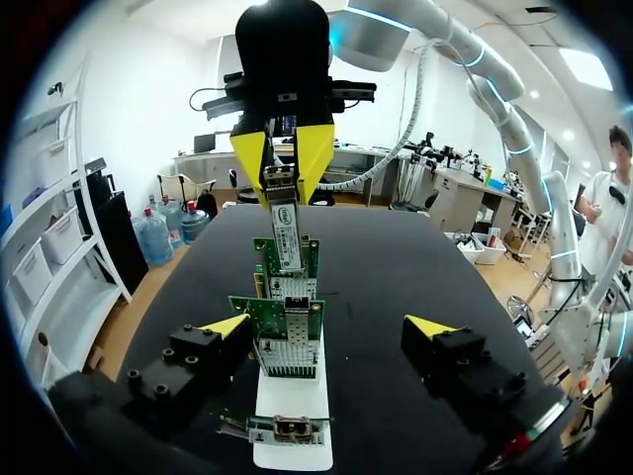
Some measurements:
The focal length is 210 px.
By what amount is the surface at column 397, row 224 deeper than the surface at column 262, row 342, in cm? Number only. 44.5
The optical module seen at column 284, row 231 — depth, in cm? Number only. 13.0
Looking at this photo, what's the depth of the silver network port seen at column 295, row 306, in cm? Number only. 12.3
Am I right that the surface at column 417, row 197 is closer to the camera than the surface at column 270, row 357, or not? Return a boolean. False
